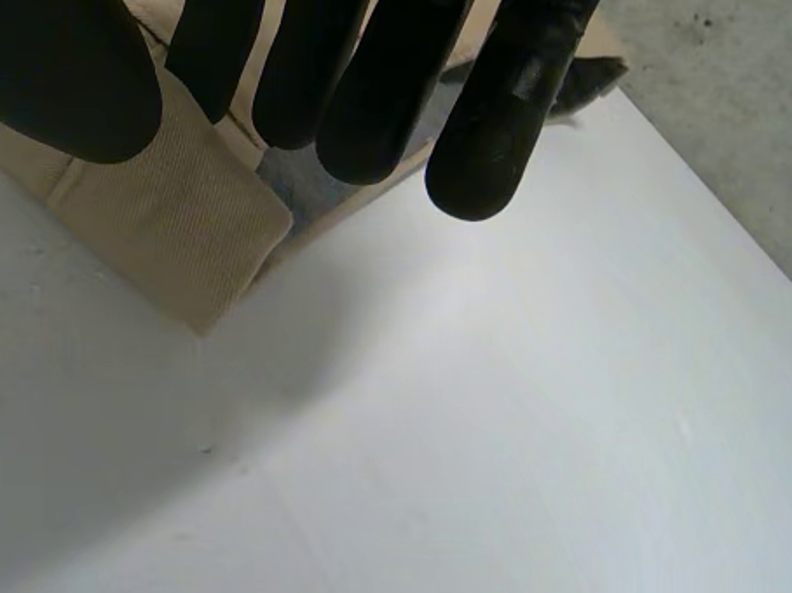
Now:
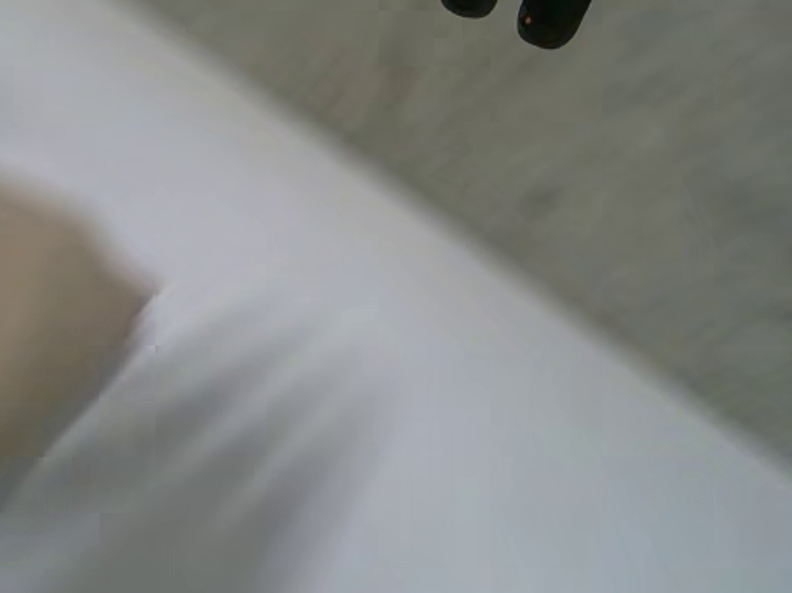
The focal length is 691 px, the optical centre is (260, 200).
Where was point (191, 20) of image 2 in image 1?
out of view
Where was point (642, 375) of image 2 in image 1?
[758, 242]
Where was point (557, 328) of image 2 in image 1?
[678, 166]
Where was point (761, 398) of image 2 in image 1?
out of view
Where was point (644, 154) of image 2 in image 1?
out of view
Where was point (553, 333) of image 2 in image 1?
[672, 167]
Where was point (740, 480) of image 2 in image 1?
out of view
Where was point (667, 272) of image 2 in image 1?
out of view
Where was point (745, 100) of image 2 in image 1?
out of view
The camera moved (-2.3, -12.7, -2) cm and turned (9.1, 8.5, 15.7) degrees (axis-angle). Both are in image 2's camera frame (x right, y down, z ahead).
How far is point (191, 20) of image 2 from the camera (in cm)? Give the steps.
Same point in image 1: out of view, so can't triangulate
Estimated depth ≈ 76.5 cm
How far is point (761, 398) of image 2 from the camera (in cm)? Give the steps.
Same point in image 1: out of view, so can't triangulate
Estimated depth ≈ 55.6 cm
